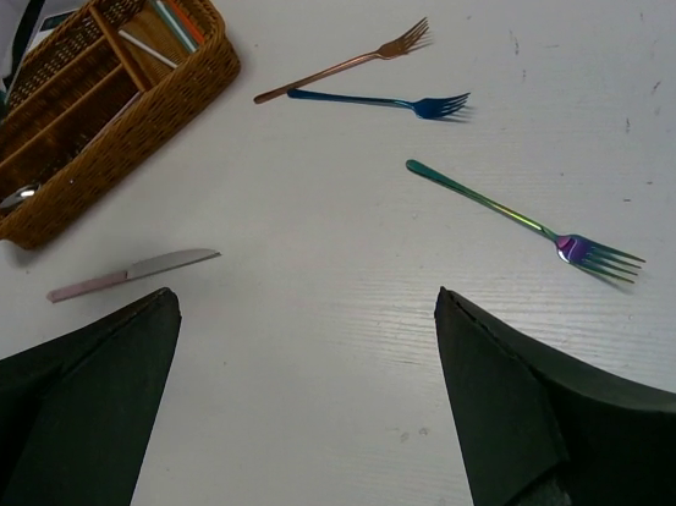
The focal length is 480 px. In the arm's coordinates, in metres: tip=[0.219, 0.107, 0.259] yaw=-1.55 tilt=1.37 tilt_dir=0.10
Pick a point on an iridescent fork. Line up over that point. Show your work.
Iridescent fork: at (591, 257)
Where the gripper would land: (444, 409)
Gap right in the image ≈ 0.120 m
Gap up in the image ≈ 0.102 m
Image right, in the arm's axes = (cos(yaw), sin(yaw)) = (cos(-1.55), sin(-1.55)) = (0.021, -1.000)
Image up, in the arm's axes = (-sin(yaw), cos(yaw)) = (1.000, 0.021)
Move = gap right * image right + gap up * image up = 0.120 * (0.021, -1.000) + 0.102 * (1.000, 0.021) = (0.105, -0.118) m
Target = tip + move = (0.219, 0.107) + (0.105, -0.118) = (0.324, -0.011) m
Length of the move = sqrt(0.105^2 + (-0.118)^2) = 0.158 m
Lined up already (within 0.02 m)? 0.158 >= 0.02, so no
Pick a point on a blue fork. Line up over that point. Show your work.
Blue fork: at (428, 108)
Where the gripper would land: (444, 409)
Gap right in the image ≈ 0.015 m (measured parallel to the ground, though from here the point appears left of the landing spot)
Gap up in the image ≈ 0.280 m
Image right, in the arm's axes = (cos(yaw), sin(yaw)) = (cos(-1.55), sin(-1.55)) = (0.021, -1.000)
Image up, in the arm's axes = (-sin(yaw), cos(yaw)) = (1.000, 0.021)
Move = gap right * image right + gap up * image up = 0.015 * (0.021, -1.000) + 0.280 * (1.000, 0.021) = (0.280, -0.009) m
Target = tip + move = (0.219, 0.107) + (0.280, -0.009) = (0.499, 0.098) m
Length of the move = sqrt(0.280^2 + (-0.009)^2) = 0.280 m
Lined up already (within 0.02 m)? 0.280 >= 0.02, so no
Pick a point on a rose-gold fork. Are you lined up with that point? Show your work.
Rose-gold fork: at (406, 43)
Where the gripper would land: (444, 409)
Gap right in the image ≈ 0.000 m
Gap up in the image ≈ 0.374 m
Image right, in the arm's axes = (cos(yaw), sin(yaw)) = (cos(-1.55), sin(-1.55)) = (0.021, -1.000)
Image up, in the arm's axes = (-sin(yaw), cos(yaw)) = (1.000, 0.021)
Move = gap right * image right + gap up * image up = 0.000 * (0.021, -1.000) + 0.374 * (1.000, 0.021) = (0.374, 0.008) m
Target = tip + move = (0.219, 0.107) + (0.374, 0.008) = (0.593, 0.115) m
Length of the move = sqrt(0.374^2 + 0.008^2) = 0.374 m
Lined up (within 0.02 m)? 0.374 >= 0.02, so no
